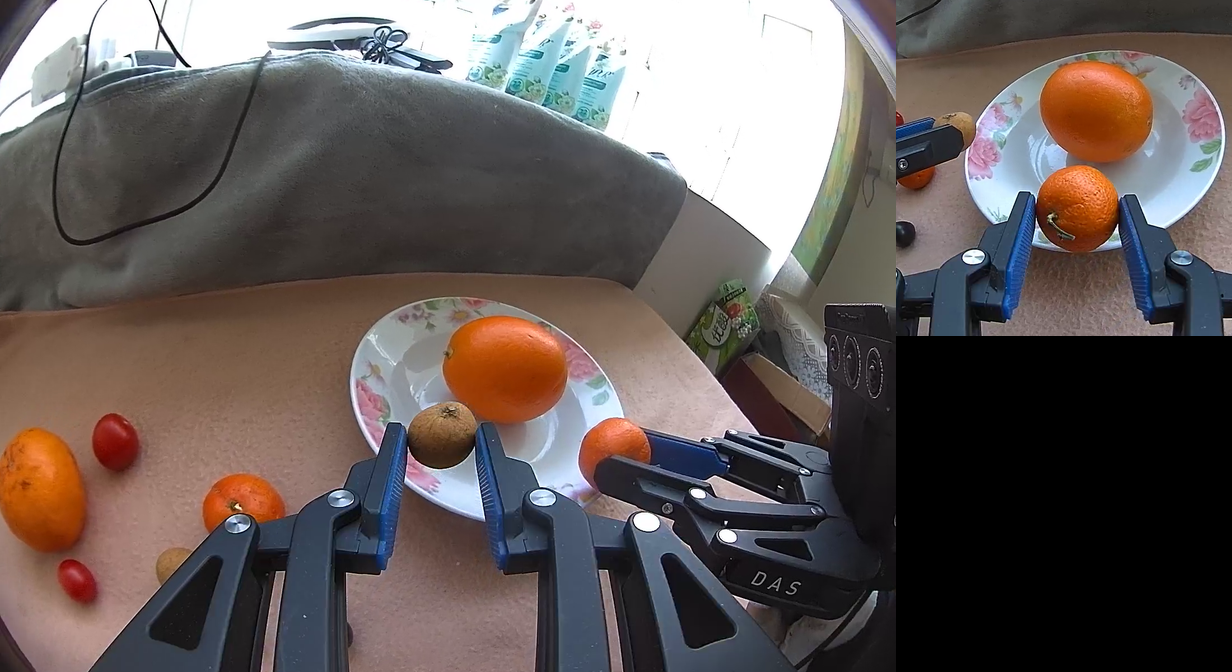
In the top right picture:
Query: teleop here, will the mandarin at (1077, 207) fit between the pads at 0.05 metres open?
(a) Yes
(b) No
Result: (a) Yes
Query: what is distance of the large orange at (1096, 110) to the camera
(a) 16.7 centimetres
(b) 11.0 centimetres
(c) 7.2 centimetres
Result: (a) 16.7 centimetres
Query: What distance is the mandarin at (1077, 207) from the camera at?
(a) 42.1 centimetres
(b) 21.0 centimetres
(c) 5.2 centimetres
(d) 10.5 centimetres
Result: (d) 10.5 centimetres
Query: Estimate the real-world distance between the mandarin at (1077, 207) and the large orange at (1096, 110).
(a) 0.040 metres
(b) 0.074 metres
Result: (b) 0.074 metres
